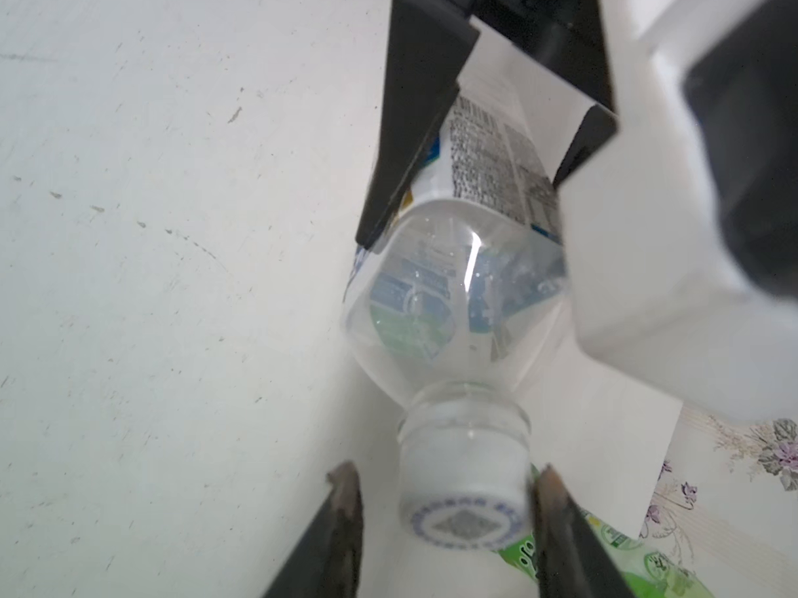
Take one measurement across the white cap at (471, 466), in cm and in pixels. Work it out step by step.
True size ≈ 2.8 cm
Edges: (399, 466), (530, 466)
Apparent size = 530 - 399 = 131 px
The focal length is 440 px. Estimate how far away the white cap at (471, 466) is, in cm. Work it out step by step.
Distance = focal length × true size / apparent size = 440 × 2.8 / 131 = 9.4 cm
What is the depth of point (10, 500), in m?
0.204
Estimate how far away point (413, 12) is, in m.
0.100
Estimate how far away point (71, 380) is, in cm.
21.2
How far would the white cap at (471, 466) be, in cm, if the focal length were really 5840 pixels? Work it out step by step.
Distance = focal length × true size / apparent size = 5840 × 2.8 / 131 = 124.8 cm
